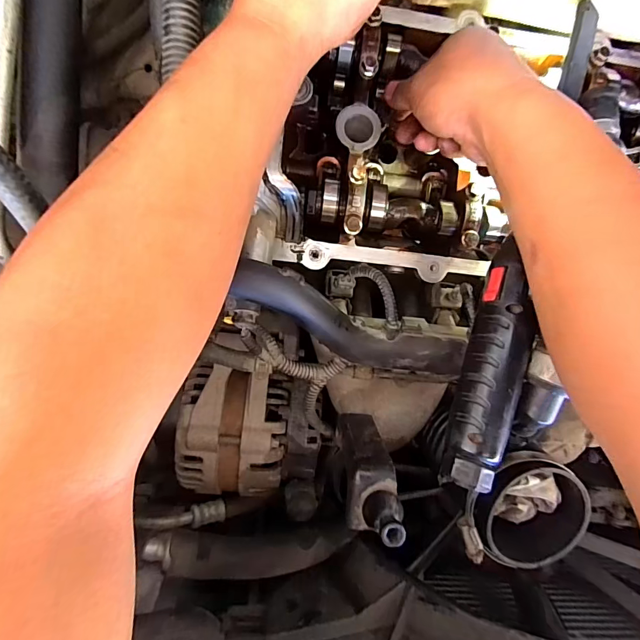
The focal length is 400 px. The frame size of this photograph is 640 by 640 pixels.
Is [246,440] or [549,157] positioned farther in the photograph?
[246,440]

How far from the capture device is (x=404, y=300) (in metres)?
0.372

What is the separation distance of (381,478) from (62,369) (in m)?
0.177

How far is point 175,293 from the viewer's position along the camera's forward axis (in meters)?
0.163

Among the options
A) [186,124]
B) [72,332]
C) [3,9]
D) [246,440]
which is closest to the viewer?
[72,332]

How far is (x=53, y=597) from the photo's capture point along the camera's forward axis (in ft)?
0.429

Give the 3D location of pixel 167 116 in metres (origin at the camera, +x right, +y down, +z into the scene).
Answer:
(-0.063, -0.084, 0.165)

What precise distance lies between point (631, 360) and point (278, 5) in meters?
0.215

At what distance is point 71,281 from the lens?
145mm

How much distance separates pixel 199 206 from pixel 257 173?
0.038 metres

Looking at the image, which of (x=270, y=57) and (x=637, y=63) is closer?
(x=270, y=57)

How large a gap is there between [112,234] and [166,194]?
26mm

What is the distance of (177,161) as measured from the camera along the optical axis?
0.162 m

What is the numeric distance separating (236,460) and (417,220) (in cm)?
25.3

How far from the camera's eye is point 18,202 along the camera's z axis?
17.6cm

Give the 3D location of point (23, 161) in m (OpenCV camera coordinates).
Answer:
(-0.161, -0.086, 0.217)

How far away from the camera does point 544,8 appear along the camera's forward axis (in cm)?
33.1

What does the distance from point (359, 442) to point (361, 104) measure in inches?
10.26

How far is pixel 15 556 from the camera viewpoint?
12.9cm

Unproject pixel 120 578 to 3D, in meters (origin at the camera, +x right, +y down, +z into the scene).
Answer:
(-0.077, 0.099, 0.153)

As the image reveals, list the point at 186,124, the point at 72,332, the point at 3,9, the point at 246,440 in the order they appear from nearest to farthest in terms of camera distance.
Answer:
the point at 72,332 < the point at 186,124 < the point at 3,9 < the point at 246,440

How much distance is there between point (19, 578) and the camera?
127 mm

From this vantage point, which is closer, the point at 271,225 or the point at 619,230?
the point at 619,230
